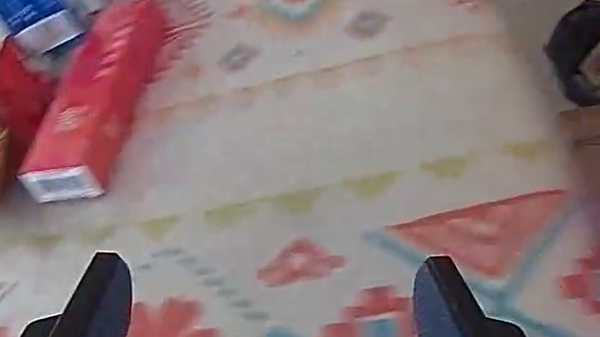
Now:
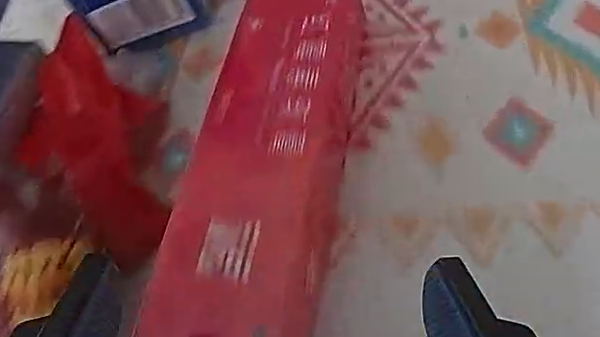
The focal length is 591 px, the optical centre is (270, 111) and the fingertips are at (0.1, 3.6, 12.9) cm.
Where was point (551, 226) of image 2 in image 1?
[246, 97]
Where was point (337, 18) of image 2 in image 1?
[142, 15]
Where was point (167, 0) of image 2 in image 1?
[63, 24]
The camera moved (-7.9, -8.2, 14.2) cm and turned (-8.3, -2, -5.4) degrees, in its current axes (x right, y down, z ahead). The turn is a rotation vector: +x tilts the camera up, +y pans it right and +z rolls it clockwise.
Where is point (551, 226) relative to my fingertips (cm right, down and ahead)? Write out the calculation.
Same point in image 1: (246, 97)
Lens distortion: too large to triangulate
Estimated depth ≈ 14.9 cm
Right of the camera ≈ 7.8 cm
Down from the camera ≈ 3.2 cm
From the fingertips = (right, down, depth) - fingertips = (7.8, 3.2, 14.9) - (0.1, 3.6, 12.9) = (7.7, -0.4, 2.0) cm
Would the fingertips close on that exact spot? no
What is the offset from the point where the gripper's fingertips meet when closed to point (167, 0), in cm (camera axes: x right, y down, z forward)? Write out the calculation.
Same point in image 1: (63, 24)
Lens distortion: too large to triangulate
Estimated depth ≈ 22.5 cm
Right of the camera = (x - centre x) × depth / focal length = (167 - 270) × 22.5 / 591 = -3.9 cm
Down from the camera = (y - centre y) × depth / focal length = (0 - 111) × 22.5 / 591 = -4.2 cm
From the fingertips = (right, down, depth) - fingertips = (-3.9, -4.2, 22.5) - (0.1, 3.6, 12.9) = (-4.0, -7.8, 9.6) cm
Would the fingertips close on that exact spot? no
